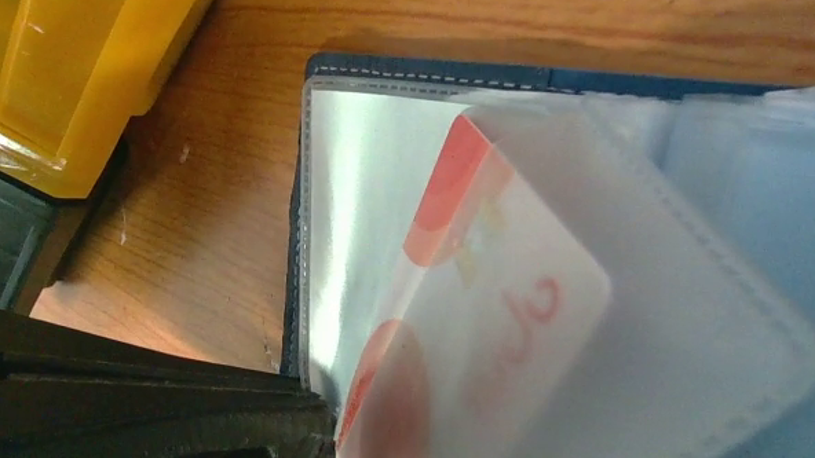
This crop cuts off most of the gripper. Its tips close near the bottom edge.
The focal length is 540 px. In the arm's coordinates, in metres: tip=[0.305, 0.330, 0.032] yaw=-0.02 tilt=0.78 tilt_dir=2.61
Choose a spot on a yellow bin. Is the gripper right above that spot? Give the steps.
Yellow bin: at (66, 36)
Spot straight below the gripper: (402, 450)
Gap right in the image ≈ -0.070 m
Gap up in the image ≈ 0.082 m
Image right, in the arm's axes = (cos(yaw), sin(yaw)) = (cos(-0.02), sin(-0.02)) = (1.000, -0.020)
Image up, in the arm's axes = (-sin(yaw), cos(yaw)) = (0.020, 1.000)
Move = gap right × image right + gap up × image up = -0.070 × (1.000, -0.020) + 0.082 × (0.020, 1.000) = (-0.068, 0.083) m
Goal = tip + move = (0.305, 0.330) + (-0.068, 0.083) = (0.237, 0.413) m
Length of the move = √((-0.068)² + 0.083²) = 0.107 m
Lined up (within 0.02 m)? 0.107 ≥ 0.02, so no
